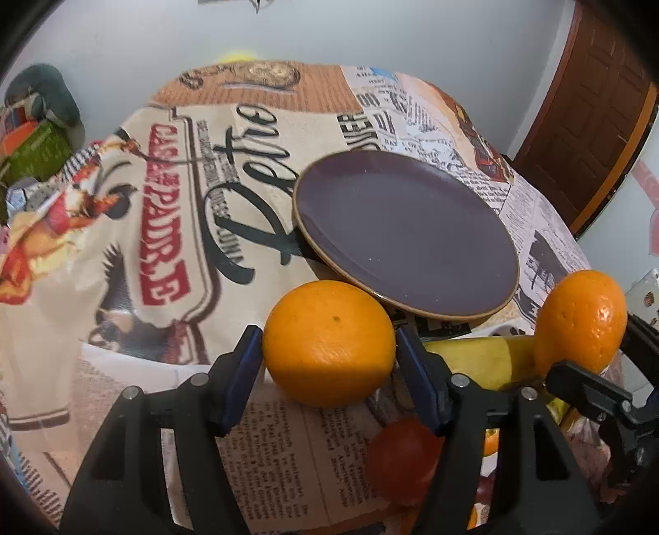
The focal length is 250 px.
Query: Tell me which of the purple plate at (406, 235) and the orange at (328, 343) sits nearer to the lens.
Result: the orange
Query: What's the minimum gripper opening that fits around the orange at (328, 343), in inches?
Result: about 2.3 inches
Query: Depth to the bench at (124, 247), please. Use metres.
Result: about 0.137 metres
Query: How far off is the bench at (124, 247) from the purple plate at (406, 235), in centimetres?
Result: about 21.6 centimetres
